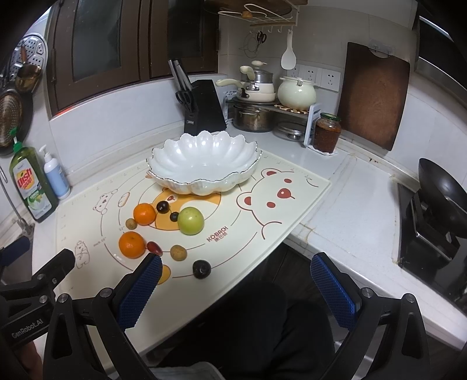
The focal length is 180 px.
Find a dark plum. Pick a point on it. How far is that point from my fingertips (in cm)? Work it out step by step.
Where the fingertips would meet: at (237, 250), depth ≈ 12.9 cm
Dark plum: at (202, 268), depth ≈ 24.7 cm
Forward = object depth - fingertip depth = 24.7 - 12.9 = 11.8 cm
Right of the fingertips ≈ -5.1 cm
Down from the fingertips ≈ 6.2 cm
Straight-line distance = sqrt(forward^2 + right^2 + down^2) = sqrt(11.8^2 + (-5.1)^2 + 6.2^2) = 14.3 cm
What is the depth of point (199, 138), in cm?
52.8
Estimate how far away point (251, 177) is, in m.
0.464
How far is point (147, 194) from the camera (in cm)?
40.3
